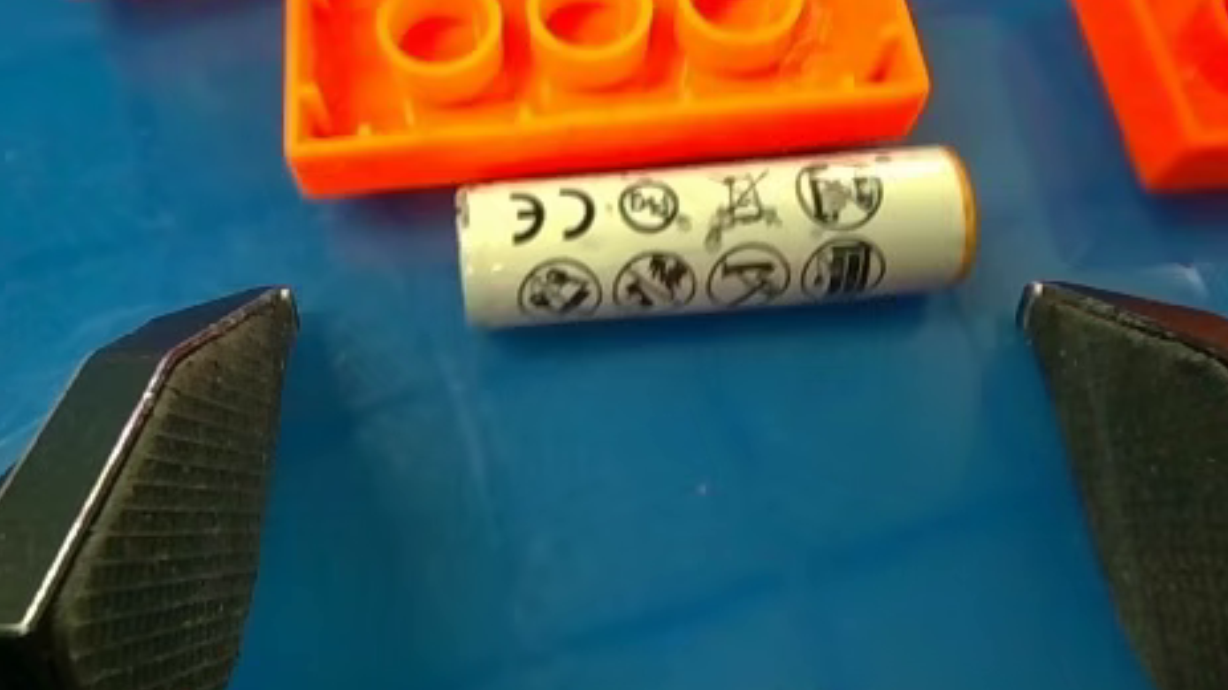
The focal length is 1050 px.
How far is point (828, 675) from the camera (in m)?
0.09
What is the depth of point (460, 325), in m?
0.11
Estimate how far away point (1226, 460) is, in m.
0.07
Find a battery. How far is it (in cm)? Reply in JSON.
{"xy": [842, 224], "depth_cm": 10.0}
